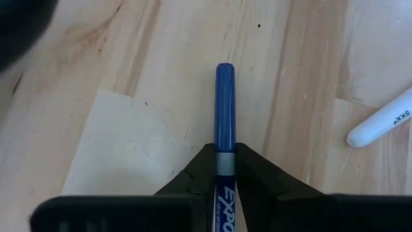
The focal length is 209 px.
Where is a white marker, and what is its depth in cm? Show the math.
Position in the image: (386, 122)
Endpoints: (377, 111), (389, 130)
Size in the image = sqrt((389 - 377)^2 + (130 - 111)^2) = 22 px
True size: about 1.1 cm
Distance from the camera = focal length * true size / size in the image = 209 * 1.1 / 22 = 10.5 cm
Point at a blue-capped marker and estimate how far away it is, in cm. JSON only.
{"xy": [224, 110], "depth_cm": 10.1}
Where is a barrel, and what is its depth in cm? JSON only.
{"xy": [224, 163], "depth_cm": 9.6}
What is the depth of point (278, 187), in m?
0.063
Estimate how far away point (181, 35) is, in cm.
11.7
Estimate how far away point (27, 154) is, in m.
0.106
